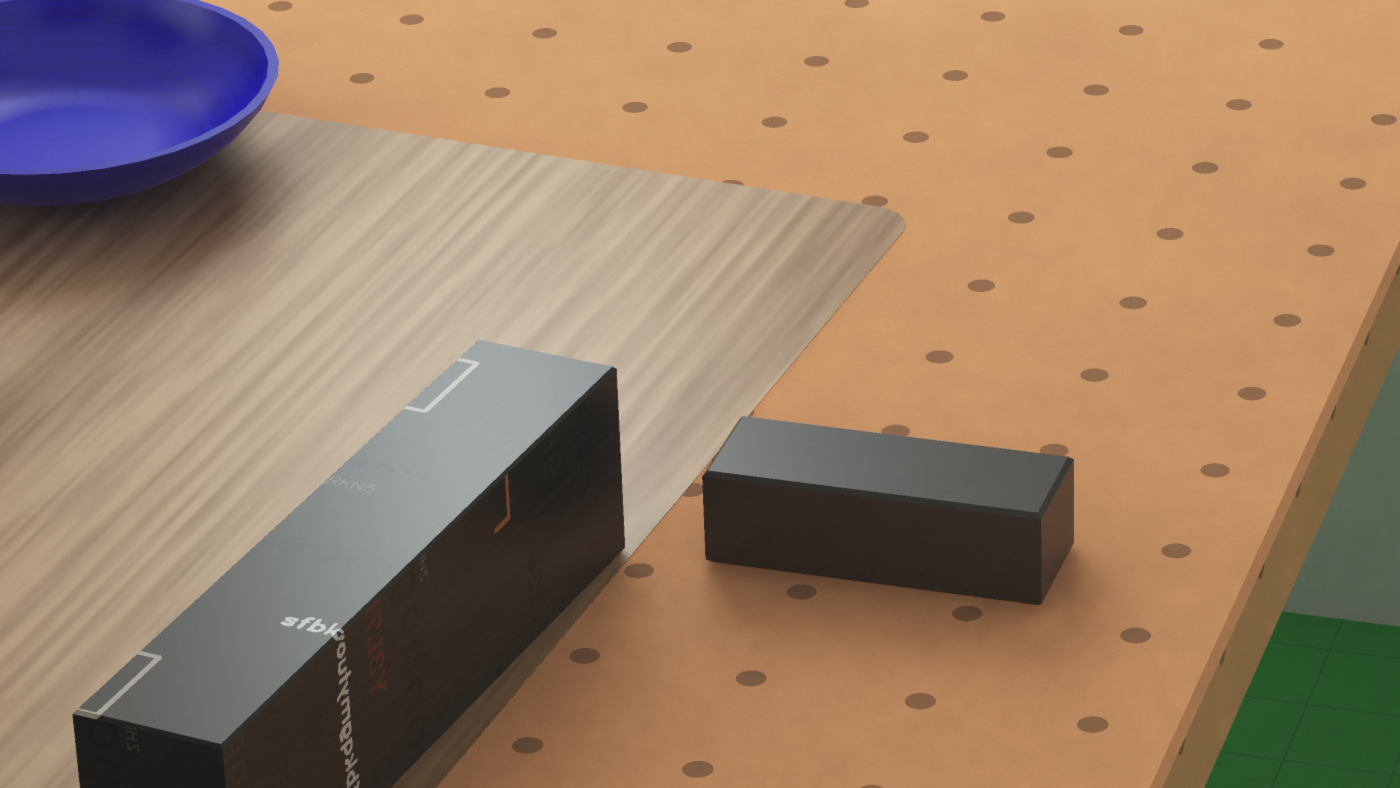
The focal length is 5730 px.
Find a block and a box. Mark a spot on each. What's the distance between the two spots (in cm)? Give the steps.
Block: at (889, 509), depth ≈ 135.8 cm
Box: at (380, 592), depth ≈ 127.4 cm
Offset across the image ≈ 11.7 cm
Depth offset = 135.8 − 127.4 = 8.4 cm
Total distance = √(offset across the image² + depth offset²) = √(11.7² + 8.4²) = 14.4 cm
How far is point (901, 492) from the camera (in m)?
1.357
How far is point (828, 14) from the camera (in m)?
1.658
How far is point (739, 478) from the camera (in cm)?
136.7
